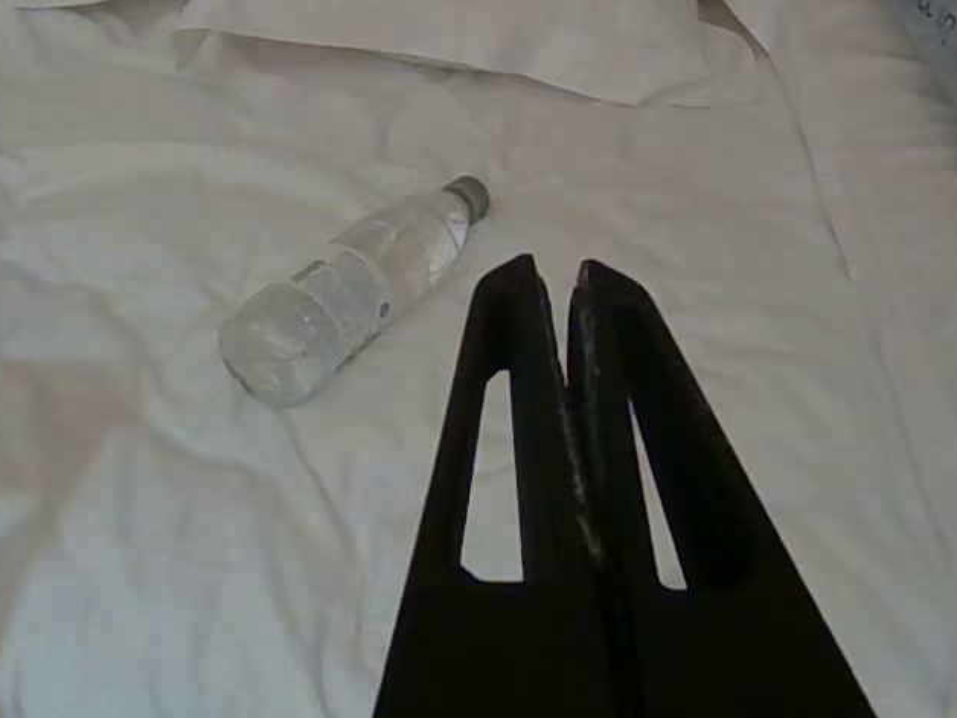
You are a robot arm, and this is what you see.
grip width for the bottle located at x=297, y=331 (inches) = 2
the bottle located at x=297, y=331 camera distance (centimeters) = 57
